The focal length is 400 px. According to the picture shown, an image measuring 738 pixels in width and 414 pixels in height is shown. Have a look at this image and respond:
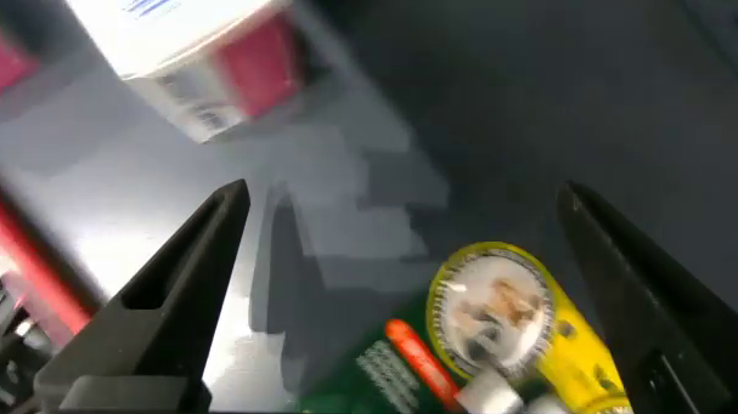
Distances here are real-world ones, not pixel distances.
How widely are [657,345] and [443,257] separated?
9.2 cm

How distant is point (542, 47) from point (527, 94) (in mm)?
25

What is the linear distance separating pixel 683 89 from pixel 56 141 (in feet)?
0.91

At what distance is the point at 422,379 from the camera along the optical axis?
0.16 m

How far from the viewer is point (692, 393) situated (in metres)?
0.07

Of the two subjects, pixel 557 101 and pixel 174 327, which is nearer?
pixel 174 327

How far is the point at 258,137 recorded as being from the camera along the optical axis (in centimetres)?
16.0

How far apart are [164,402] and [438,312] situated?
11.8cm

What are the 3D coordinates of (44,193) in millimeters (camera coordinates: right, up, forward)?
(-117, 5, 145)

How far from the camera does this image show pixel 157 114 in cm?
15.5

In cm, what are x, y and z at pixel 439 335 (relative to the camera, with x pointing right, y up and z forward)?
(2.8, -5.2, 16.1)

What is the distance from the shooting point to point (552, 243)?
17.6cm

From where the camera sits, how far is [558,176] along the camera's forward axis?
181 millimetres

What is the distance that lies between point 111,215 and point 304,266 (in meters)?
0.07

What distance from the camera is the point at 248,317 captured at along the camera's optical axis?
0.15m

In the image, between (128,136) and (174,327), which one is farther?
(128,136)

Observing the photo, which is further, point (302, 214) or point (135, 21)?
point (302, 214)

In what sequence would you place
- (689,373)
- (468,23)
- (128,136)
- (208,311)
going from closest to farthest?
(689,373)
(208,311)
(128,136)
(468,23)

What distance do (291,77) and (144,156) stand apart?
0.207 feet

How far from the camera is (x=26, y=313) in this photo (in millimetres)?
143

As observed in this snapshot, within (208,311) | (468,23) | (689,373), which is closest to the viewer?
(689,373)

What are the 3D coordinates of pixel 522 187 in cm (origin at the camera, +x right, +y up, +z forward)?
(6.7, 0.8, 17.7)

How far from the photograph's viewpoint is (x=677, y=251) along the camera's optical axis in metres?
0.19
